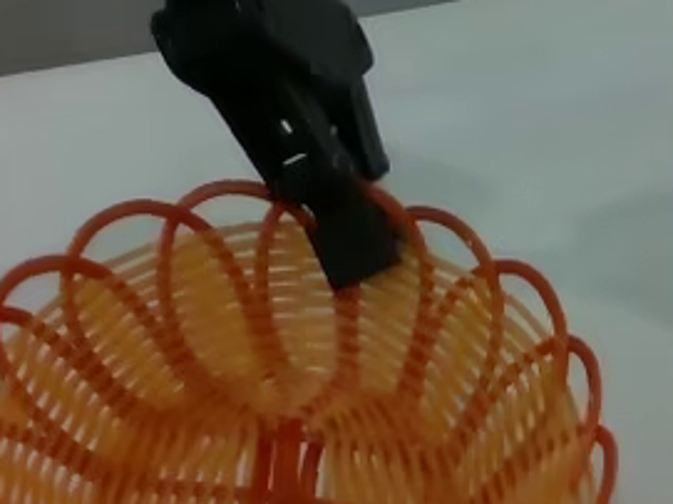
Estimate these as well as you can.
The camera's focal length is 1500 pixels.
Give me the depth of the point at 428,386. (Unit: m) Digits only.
0.388
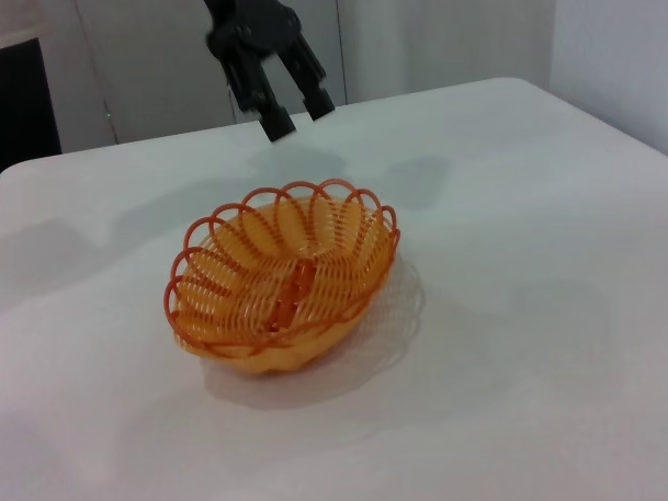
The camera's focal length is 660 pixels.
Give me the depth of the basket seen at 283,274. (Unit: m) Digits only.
0.485
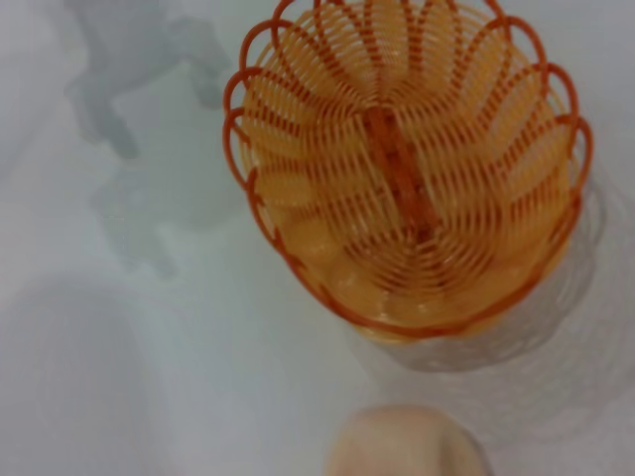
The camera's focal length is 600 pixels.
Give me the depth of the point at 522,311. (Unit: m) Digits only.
0.259
